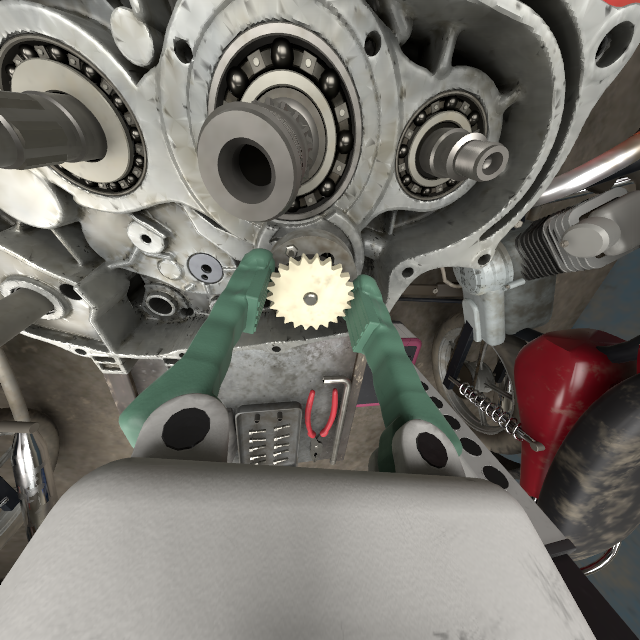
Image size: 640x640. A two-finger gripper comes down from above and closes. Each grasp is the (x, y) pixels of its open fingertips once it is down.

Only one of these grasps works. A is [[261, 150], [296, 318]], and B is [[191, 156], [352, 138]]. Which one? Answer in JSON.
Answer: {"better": "B", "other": "finger_hits_object"}

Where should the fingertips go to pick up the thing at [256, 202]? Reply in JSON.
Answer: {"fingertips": [[209, 59], [313, 220]]}

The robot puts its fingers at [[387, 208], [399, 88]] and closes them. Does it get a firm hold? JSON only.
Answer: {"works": false, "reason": "misses"}

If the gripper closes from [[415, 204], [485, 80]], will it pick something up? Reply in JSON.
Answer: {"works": true}

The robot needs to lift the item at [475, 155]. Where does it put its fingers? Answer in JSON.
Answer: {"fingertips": [[430, 200], [475, 95]]}

